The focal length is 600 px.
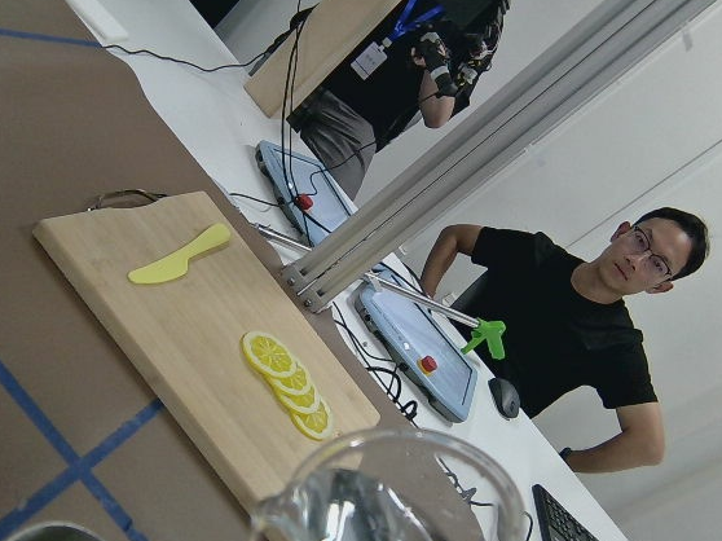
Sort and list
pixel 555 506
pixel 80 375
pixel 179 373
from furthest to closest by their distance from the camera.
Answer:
1. pixel 555 506
2. pixel 179 373
3. pixel 80 375

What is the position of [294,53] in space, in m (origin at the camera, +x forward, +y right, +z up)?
(1.275, -0.142, 0.461)

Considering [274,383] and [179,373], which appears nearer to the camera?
[179,373]

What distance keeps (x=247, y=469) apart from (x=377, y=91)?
1336mm

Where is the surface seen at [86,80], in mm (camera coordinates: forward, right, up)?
(667, -309, 213)

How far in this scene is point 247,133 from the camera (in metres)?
1.201

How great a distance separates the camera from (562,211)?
246.7 cm

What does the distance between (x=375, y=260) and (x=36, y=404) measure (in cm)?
39.0

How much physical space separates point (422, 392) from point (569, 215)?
5.376 feet

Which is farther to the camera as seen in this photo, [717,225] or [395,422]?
[717,225]

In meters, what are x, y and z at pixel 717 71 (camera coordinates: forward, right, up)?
(2.199, 1.286, 0.717)

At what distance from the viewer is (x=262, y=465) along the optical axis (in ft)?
1.591

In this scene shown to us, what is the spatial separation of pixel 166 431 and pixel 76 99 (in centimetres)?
38.6

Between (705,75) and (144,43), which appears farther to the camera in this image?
(705,75)

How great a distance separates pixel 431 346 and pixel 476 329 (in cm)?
16.8

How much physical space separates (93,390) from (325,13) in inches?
40.93

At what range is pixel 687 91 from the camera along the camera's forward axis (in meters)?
2.239

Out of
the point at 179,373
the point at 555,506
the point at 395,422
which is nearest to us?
the point at 179,373

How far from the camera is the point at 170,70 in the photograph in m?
1.104

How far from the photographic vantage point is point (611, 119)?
91.81 inches

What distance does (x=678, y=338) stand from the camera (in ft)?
8.143

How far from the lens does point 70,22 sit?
2.361 feet

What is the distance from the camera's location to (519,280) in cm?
165.3
